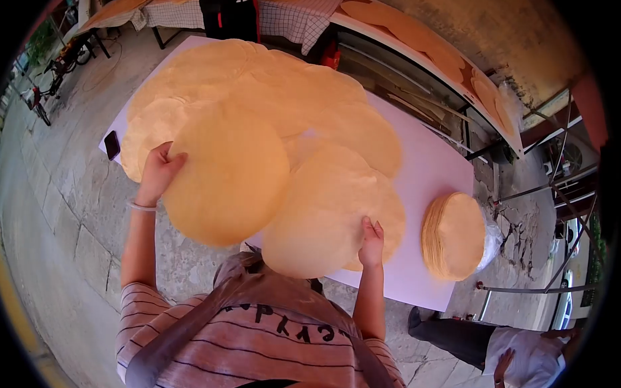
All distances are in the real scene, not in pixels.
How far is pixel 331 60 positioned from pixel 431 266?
151.9cm

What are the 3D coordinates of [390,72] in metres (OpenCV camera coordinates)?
(0.885, -1.312, 1.831)

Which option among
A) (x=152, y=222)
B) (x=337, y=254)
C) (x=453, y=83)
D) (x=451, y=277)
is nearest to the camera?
(x=152, y=222)

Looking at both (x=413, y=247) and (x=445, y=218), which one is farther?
(x=413, y=247)

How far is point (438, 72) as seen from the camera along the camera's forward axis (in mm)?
1016

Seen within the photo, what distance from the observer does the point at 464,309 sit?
1536mm

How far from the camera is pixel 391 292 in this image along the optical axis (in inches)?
27.91

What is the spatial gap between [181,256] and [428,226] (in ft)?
4.865

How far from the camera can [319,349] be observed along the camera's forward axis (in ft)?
0.661

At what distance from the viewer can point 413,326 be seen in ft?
4.368

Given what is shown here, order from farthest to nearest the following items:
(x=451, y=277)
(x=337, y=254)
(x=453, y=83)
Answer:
1. (x=453, y=83)
2. (x=451, y=277)
3. (x=337, y=254)

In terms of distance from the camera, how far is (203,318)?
0.191 metres

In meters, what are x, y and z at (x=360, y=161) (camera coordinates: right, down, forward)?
(0.126, -0.080, 0.500)

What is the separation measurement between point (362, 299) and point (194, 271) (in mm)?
1228

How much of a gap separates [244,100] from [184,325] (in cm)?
74.8

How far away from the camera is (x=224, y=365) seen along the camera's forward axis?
0.442 feet

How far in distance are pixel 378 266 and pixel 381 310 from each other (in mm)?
108

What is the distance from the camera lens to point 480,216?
2.298 ft

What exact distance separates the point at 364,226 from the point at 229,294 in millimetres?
314

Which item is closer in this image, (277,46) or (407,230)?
(407,230)

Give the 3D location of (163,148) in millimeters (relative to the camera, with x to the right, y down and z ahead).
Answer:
(-253, -79, 285)

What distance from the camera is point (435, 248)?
0.655m

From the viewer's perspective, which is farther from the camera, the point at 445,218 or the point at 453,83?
the point at 453,83
